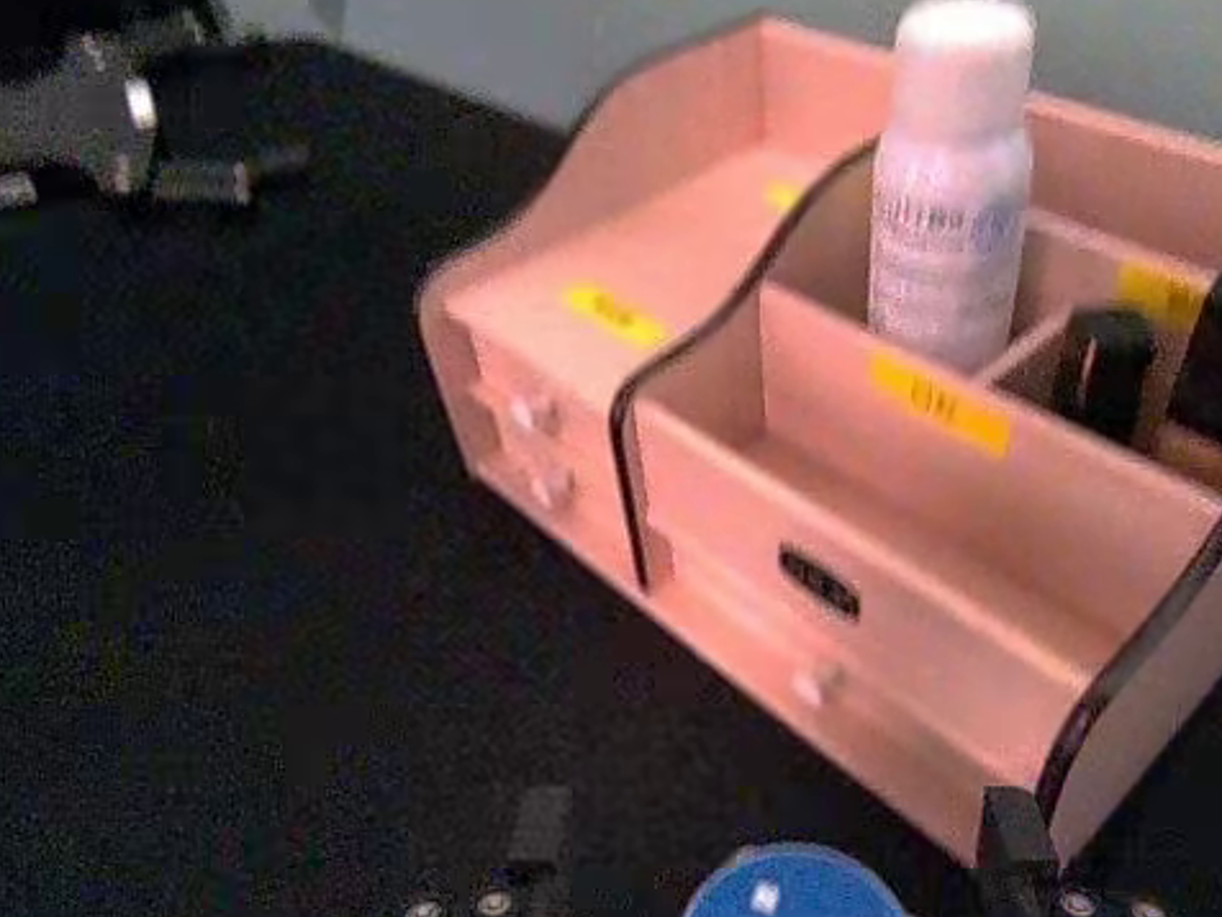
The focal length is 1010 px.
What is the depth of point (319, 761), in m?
0.333
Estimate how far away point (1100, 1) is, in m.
0.399
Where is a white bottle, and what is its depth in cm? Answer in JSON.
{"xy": [956, 152], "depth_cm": 26.6}
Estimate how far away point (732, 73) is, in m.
0.424
